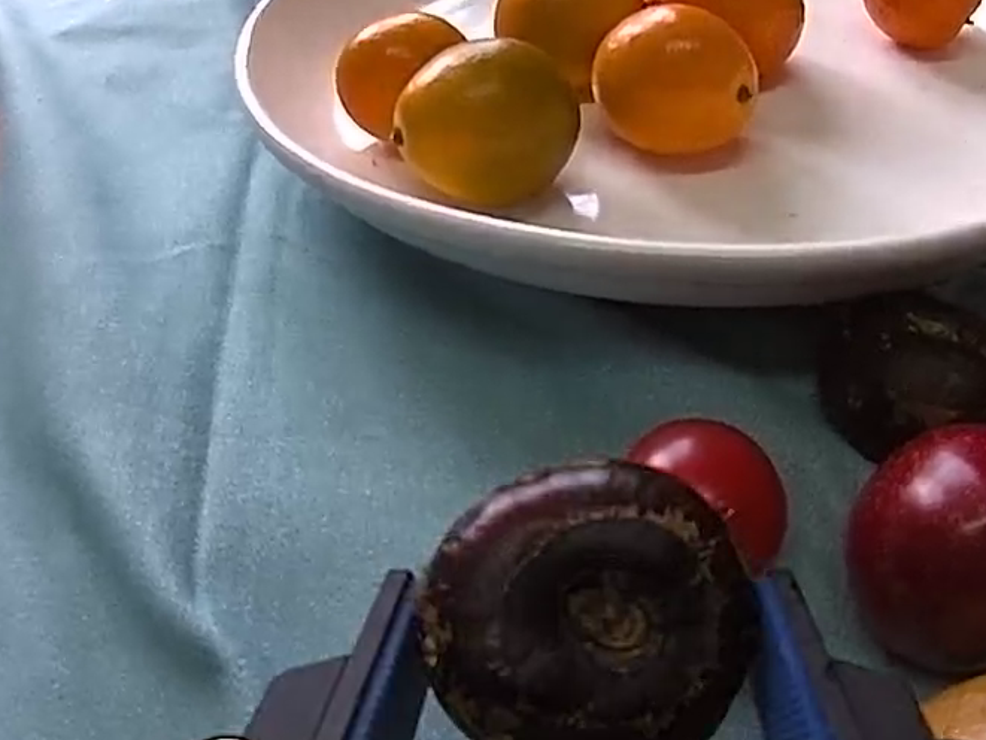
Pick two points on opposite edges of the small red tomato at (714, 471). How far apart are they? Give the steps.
Actual size ≈ 2.7 cm
Opposite edges: (662, 423), (783, 534)
Size in the image = sqrt((783 - 662)^2 + (534 - 423)^2) = 164 px
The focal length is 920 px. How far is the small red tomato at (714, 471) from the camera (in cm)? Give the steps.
Distance = focal length * actual size / size in the image = 920 * 2.7 / 164 = 15.1 cm
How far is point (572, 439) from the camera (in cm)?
17.3
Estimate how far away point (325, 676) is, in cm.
9.4
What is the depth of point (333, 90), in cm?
24.3
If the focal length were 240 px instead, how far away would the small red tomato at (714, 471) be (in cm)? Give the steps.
Distance = focal length * actual size / size in the image = 240 * 2.7 / 164 = 4.0 cm
